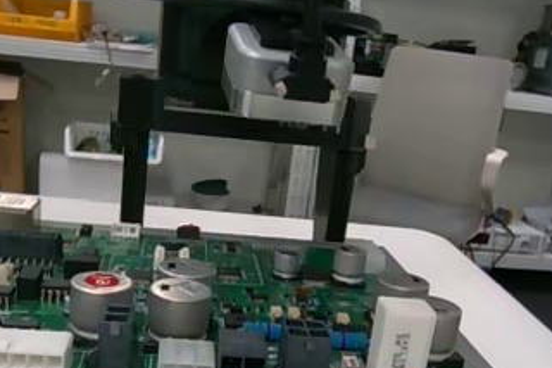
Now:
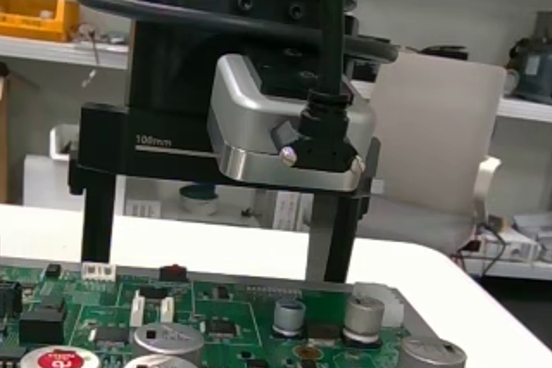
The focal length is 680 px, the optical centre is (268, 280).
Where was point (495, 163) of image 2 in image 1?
[503, 154]
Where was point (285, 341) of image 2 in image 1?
[283, 282]
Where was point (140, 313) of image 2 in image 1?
[161, 258]
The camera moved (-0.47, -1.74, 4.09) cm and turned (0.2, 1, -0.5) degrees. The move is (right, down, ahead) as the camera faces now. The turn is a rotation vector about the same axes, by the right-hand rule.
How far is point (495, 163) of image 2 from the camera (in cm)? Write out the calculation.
In image 1: (503, 154)
Lens distortion: small
Without the rotation = (503, 154) rotated by (-0.2, -1, 0.5) degrees = (491, 159)
Parallax in x = 491 - 495 = -4 px, too small to triangulate
Depth: about 226.1 cm
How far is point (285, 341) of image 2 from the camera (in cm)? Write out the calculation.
In image 1: (283, 282)
Lens distortion: small
Without the rotation = (283, 282) rotated by (-0.2, -1, 0.5) degrees = (271, 284)
Parallax in y = 284 - 341 = -57 px
Pixels from centre = 284 - 280 = 4 px
Depth = (focal length * move down - pixels from centre * move ahead) / parallax = (680 * (-1.74) - 4 * 4.09) / (-57) = (-1183.2 - 16.36) / (-57) = -1199.56 / (-57) = 21.0 cm
